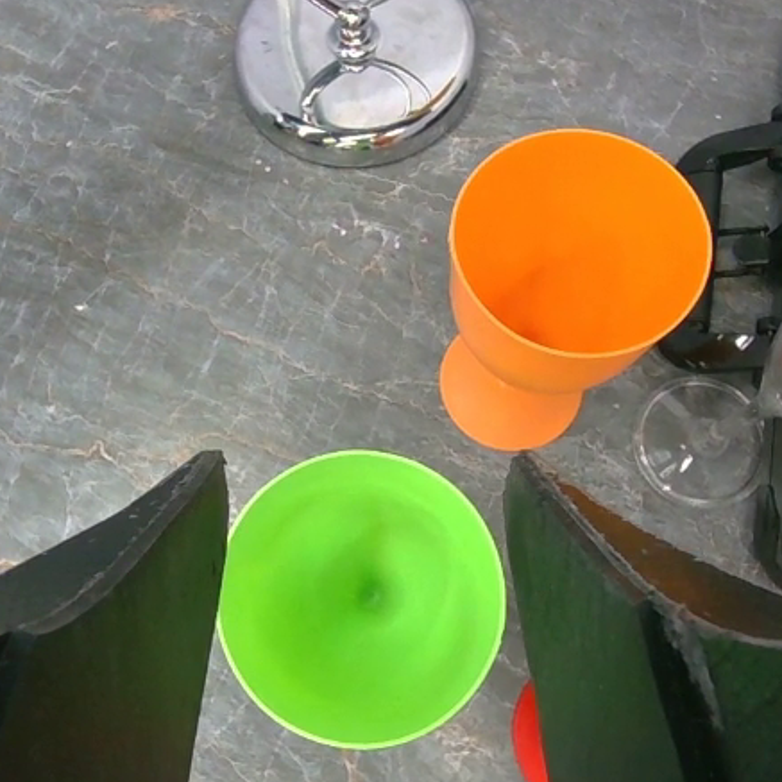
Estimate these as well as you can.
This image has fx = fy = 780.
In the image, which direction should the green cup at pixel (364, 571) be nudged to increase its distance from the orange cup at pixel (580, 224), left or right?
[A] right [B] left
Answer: B
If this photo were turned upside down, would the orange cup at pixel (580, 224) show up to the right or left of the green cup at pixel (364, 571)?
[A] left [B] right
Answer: A
